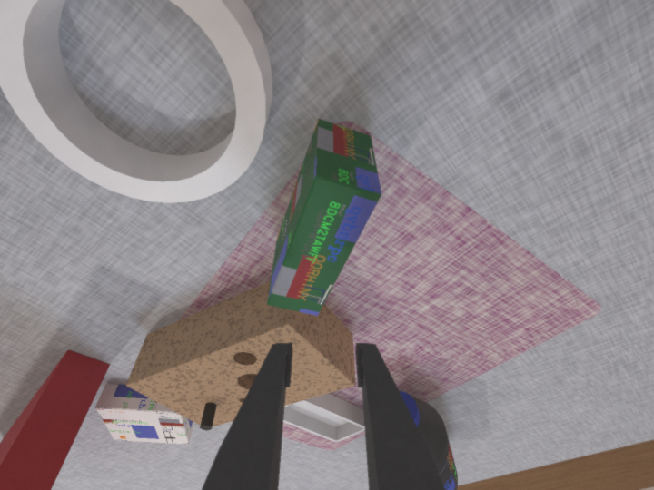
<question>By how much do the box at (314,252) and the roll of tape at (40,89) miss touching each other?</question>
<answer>about 22 mm</answer>
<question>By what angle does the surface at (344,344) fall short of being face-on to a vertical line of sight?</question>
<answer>about 90 deg</answer>
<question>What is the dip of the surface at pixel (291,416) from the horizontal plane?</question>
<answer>about 90 deg</answer>
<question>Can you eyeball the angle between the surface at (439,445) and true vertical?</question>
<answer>about 27 deg</answer>
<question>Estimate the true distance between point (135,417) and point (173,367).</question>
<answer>about 133 mm</answer>
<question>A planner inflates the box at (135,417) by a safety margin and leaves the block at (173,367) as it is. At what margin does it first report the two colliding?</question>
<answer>about 32 mm</answer>
